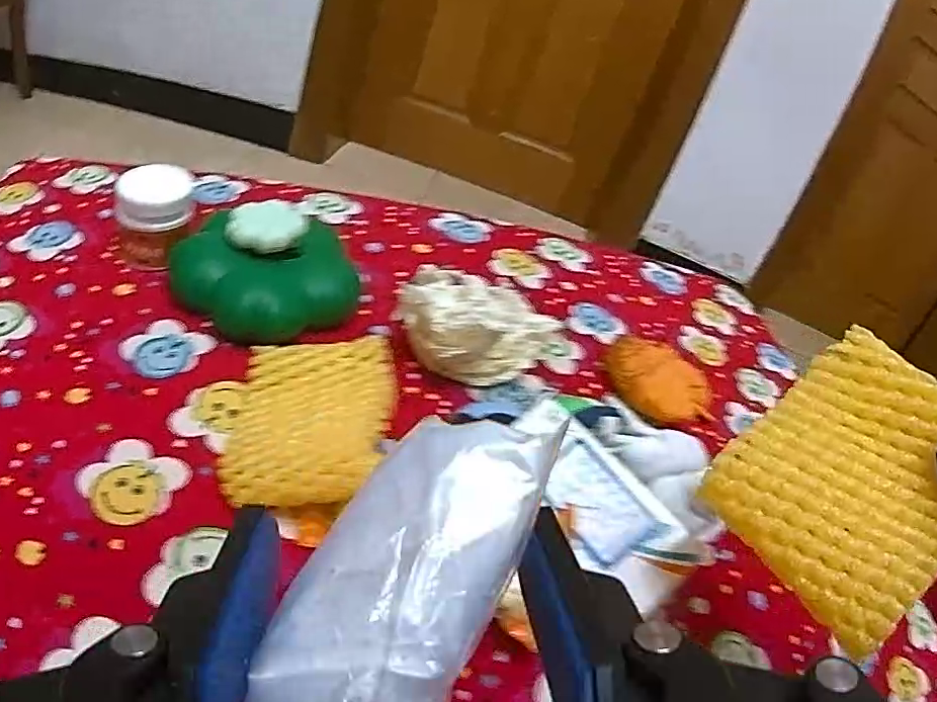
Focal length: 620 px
- If the arm is centered on the white-lidded jar at x=152, y=204 and needs to be centered on the crumpled cream wrapper at x=474, y=326, does it move right or left in the camera view? Answer in JSON.
- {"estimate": "right"}
- Suppose a calibration error shifted a marker from the crumpled cream wrapper at x=474, y=326 to the white-lidded jar at x=152, y=204. In which direction is the shift, left or right? Answer in JSON.
- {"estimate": "left"}
